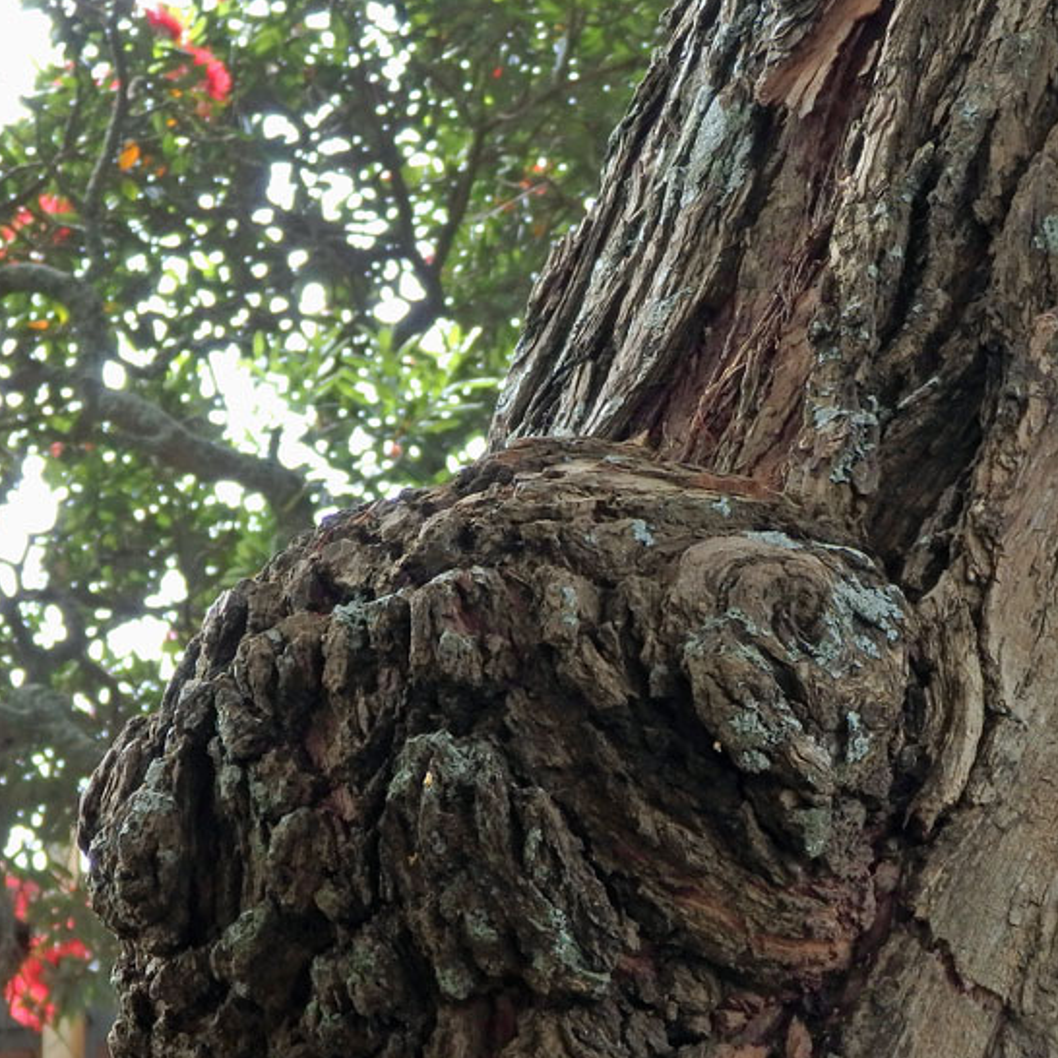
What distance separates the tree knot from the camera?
The z-distance from the camera to the tree knot is 45.2 inches.
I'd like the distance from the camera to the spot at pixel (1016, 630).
The camera sees the spot at pixel (1016, 630) at a depth of 46.9 inches.
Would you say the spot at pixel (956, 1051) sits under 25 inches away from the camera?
Nope
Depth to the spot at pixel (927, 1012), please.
The z-distance from the camera to the spot at pixel (927, 1012) is 46.0 inches.
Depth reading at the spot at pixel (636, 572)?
The camera sees the spot at pixel (636, 572) at a depth of 46.2 inches.
